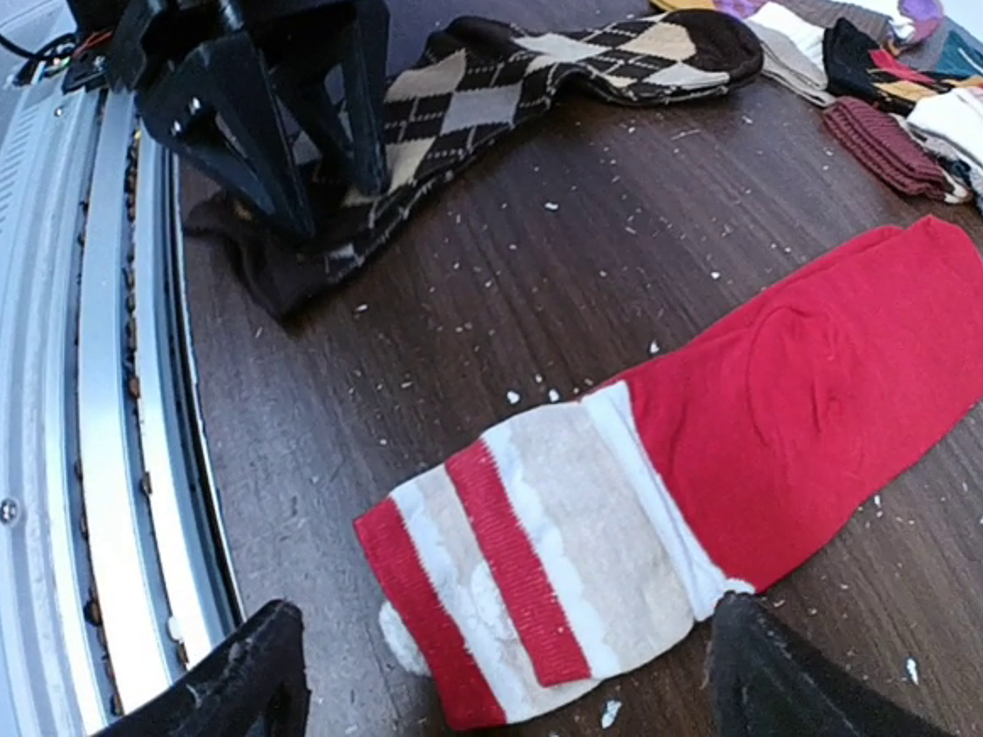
How far in the gripper's pointing direction does the white-and-red striped cuff at (528, 543) lie beyond the fingertips? Measure in meters.
About 0.050 m.

How big is the gap between the gripper tips and the dark brown argyle sock at (528, 70)? Measure in meters.
Close to 0.254 m.

Left/right offset of the white-and-red striped cuff at (528, 543) with respect to the end effector? Measure in meters.
0.006 m to the right or so.

